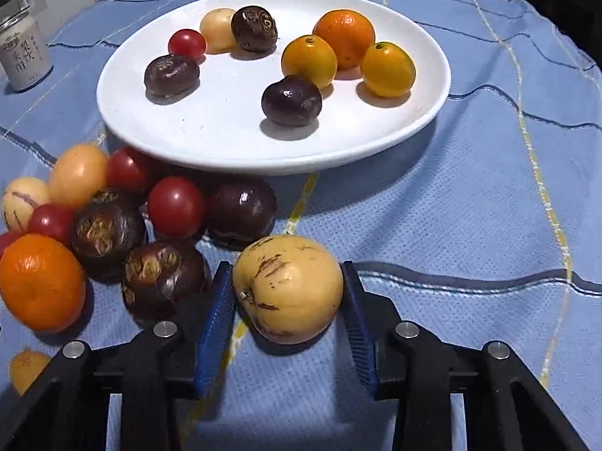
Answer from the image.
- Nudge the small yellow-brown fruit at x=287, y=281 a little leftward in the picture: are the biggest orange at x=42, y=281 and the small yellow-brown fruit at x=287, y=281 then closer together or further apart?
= closer together
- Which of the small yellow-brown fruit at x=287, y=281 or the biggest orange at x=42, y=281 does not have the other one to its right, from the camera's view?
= the small yellow-brown fruit
